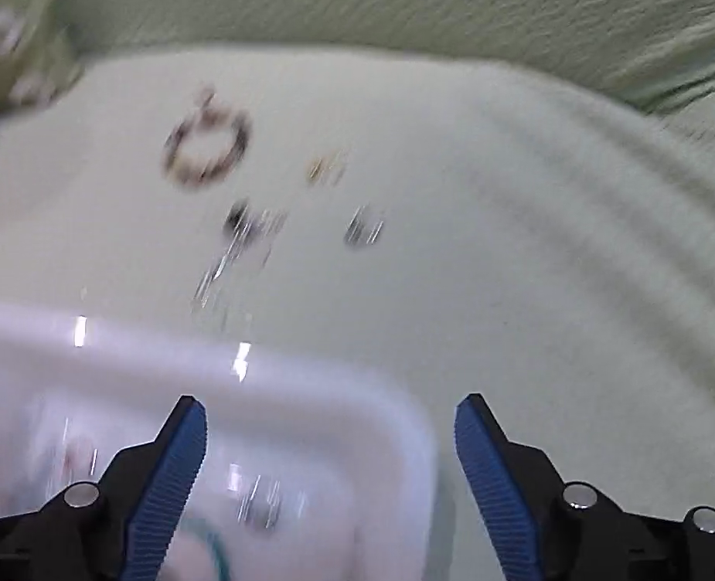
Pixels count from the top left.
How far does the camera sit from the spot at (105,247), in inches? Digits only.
12.4
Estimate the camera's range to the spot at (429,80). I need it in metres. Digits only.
0.376
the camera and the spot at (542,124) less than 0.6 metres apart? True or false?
True
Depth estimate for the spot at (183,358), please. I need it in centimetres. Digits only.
20.7
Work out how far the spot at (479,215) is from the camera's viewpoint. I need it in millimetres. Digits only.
313
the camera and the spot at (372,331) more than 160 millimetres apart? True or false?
True
